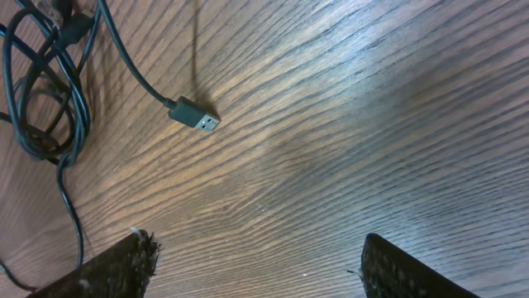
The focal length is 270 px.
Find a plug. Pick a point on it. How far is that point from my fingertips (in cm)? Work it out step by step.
Where the fingertips would meet: pixel (261, 246), depth ≈ 9.5 cm
Plug: pixel (190, 114), depth ≈ 16.8 cm
Ahead = object depth − fingertip depth = 16.8 − 9.5 = 7.3 cm
Right of the fingertips ≈ -4.5 cm
Down from the fingertips ≈ -5.6 cm
Straight-line distance = √(ahead² + right² + down²) = √(7.3² + (-4.5)² + (-5.6)²) = 10.2 cm
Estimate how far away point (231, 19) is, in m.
0.158
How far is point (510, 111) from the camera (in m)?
0.119
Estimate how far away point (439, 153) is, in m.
0.135
